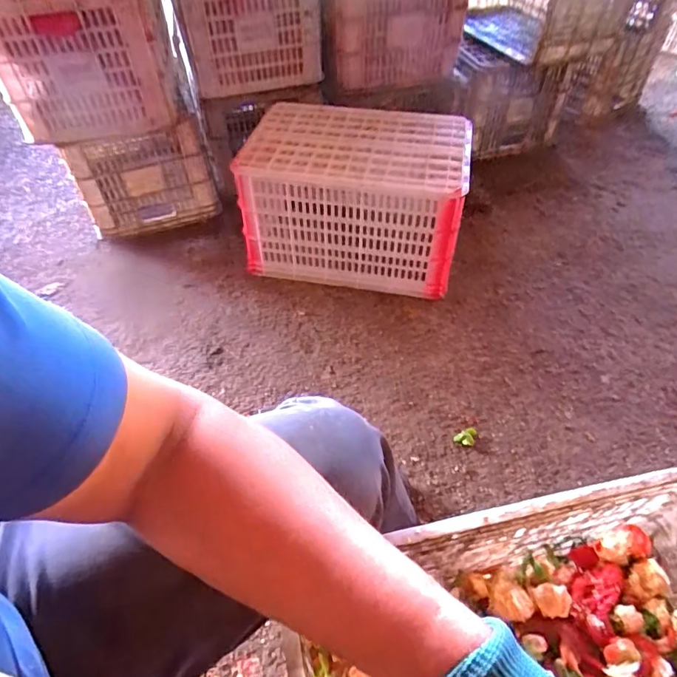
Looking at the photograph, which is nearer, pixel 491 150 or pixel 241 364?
pixel 241 364

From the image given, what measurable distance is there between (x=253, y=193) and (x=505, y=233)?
69.0 centimetres

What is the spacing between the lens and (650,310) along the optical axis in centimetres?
112.6

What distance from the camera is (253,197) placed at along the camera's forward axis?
1.061m

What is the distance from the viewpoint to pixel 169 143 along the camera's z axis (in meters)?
1.264

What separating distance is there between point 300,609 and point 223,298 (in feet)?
3.202

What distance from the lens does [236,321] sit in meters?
1.113

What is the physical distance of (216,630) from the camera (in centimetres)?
34.5

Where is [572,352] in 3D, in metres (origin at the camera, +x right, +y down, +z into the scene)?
(0.509, 0.030, 1.042)

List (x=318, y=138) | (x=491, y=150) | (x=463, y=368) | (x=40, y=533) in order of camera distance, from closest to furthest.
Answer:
(x=40, y=533) < (x=463, y=368) < (x=318, y=138) < (x=491, y=150)

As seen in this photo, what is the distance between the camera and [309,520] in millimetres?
259

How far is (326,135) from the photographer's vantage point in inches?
44.22

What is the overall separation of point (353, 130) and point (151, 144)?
54.2cm

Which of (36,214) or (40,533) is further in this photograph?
(36,214)

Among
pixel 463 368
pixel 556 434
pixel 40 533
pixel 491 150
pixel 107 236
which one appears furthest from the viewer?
pixel 491 150

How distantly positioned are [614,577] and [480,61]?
1.370 m

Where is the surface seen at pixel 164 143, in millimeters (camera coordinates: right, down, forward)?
(-455, -511, 1251)

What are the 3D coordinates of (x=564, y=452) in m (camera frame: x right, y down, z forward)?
(0.423, 0.214, 0.897)

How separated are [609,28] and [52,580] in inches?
68.44

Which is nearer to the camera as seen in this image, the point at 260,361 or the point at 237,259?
the point at 260,361

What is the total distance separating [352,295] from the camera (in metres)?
1.163

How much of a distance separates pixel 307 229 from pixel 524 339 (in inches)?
21.60

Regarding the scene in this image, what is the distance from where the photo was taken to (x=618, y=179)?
148.8 cm
